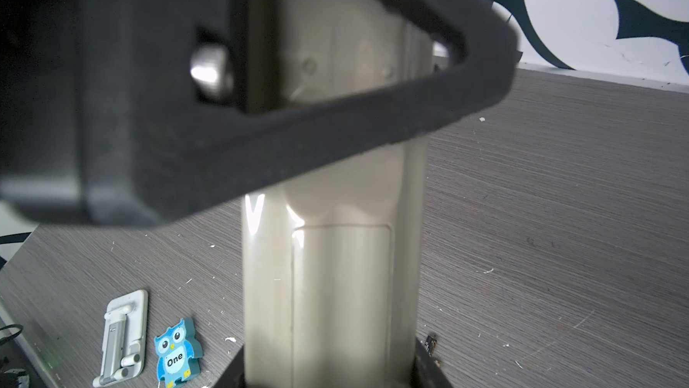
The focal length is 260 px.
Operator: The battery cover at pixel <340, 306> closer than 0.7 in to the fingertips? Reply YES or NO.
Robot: NO
